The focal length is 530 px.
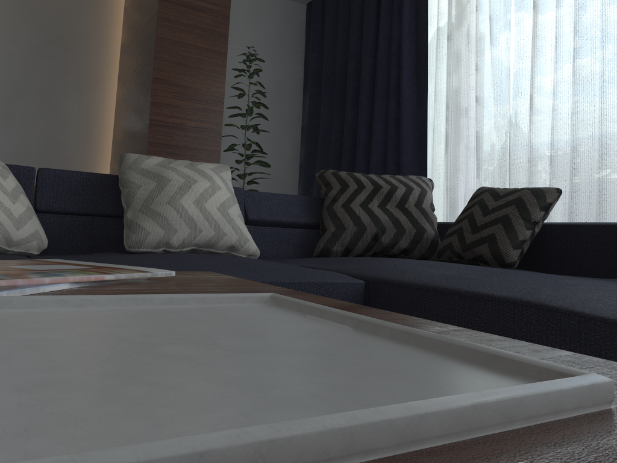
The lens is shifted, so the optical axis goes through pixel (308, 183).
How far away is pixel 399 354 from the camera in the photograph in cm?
28

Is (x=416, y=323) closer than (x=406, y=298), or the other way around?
(x=416, y=323)

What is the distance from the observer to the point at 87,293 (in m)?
0.50

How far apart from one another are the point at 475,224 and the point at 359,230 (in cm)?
50

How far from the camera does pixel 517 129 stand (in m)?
2.94

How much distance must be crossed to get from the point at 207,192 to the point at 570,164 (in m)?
1.79

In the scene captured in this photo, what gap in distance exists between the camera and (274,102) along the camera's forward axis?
15.5 ft

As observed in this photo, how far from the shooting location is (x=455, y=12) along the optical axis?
341 cm

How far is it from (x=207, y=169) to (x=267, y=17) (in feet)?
9.85

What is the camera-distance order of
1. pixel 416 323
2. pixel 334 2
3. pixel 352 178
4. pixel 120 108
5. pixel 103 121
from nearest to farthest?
pixel 416 323 → pixel 352 178 → pixel 120 108 → pixel 103 121 → pixel 334 2

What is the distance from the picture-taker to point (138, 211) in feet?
6.08

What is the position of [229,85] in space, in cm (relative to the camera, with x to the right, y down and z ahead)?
(-67, -83, 451)

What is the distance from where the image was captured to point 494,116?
10.1ft

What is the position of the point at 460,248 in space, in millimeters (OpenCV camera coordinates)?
(596, 252, 2093)

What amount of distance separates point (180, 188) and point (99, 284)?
138cm

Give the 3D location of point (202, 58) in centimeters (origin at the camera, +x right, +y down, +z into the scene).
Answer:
(-66, -78, 329)

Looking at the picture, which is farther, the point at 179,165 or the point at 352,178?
the point at 352,178

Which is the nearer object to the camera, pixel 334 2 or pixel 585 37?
pixel 585 37

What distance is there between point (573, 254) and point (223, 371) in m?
1.96

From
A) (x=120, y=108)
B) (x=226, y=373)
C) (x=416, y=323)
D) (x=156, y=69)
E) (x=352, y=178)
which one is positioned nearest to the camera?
(x=226, y=373)

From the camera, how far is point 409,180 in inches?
100

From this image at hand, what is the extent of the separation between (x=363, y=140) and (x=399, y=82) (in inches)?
19.7

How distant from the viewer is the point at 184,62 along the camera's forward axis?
3.23 m
